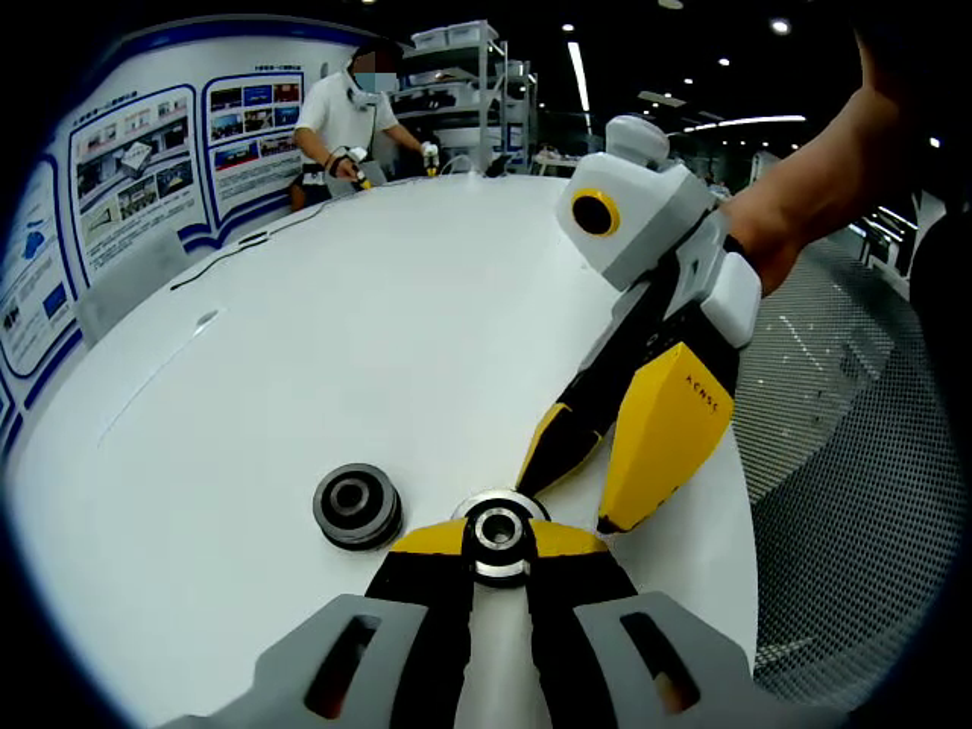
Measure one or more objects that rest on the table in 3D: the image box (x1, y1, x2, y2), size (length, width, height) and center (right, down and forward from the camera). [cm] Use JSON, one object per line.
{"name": "black round bearing", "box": [313, 463, 402, 551], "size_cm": [4.0, 4.0, 2.1], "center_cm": [-5.9, 6.9, 13.1]}

